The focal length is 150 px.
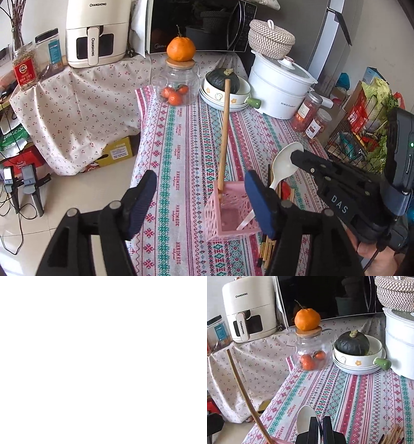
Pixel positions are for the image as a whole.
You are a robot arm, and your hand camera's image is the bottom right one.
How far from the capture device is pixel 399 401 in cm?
30.1

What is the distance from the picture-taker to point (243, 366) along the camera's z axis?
62.8cm

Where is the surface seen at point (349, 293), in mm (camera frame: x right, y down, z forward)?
(146, -270, 523)

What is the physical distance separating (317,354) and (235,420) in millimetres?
575

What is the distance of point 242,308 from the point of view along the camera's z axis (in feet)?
1.723

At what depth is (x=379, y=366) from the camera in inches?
14.35

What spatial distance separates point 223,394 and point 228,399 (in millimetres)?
39

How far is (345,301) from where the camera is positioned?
53.7 cm

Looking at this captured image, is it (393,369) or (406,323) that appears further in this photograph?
(393,369)

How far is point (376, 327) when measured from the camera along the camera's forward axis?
63.1 cm

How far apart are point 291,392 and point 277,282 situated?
381 mm

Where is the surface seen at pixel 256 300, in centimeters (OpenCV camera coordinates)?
(-21.9, -24.9, 53.2)

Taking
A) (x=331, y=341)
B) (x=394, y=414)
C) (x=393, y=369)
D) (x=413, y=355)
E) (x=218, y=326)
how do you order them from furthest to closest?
1. (x=218, y=326)
2. (x=331, y=341)
3. (x=393, y=369)
4. (x=413, y=355)
5. (x=394, y=414)

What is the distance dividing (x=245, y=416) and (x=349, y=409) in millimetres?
536

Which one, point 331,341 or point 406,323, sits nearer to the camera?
point 406,323

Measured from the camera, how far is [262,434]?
0.975 feet

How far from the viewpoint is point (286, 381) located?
0.453m

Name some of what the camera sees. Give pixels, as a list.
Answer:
- white spoon (307, 418)
